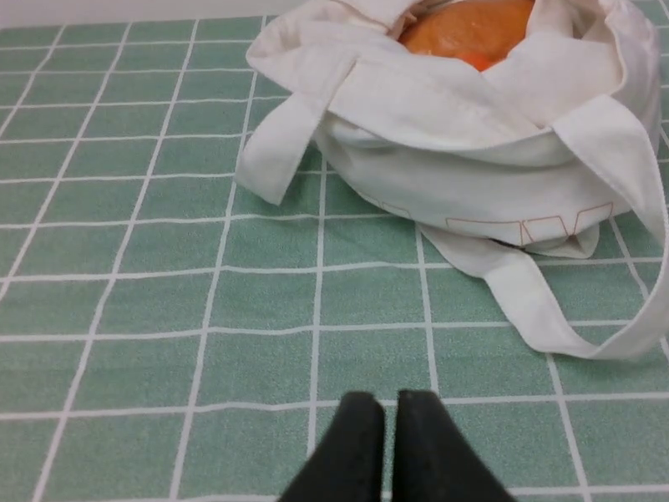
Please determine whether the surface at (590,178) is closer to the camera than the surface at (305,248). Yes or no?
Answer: Yes.
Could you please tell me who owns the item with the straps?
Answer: Sorry, the photo can't show that.
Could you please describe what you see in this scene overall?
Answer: A white fabric bag with straps rests on a green surface marked with a grid of white lines. The bag is open, and something orange-brown and rounded shows inside it. Dark gripper fingers are visible at the bottom edge of the photo.
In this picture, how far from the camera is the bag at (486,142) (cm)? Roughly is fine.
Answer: 29 centimetres.
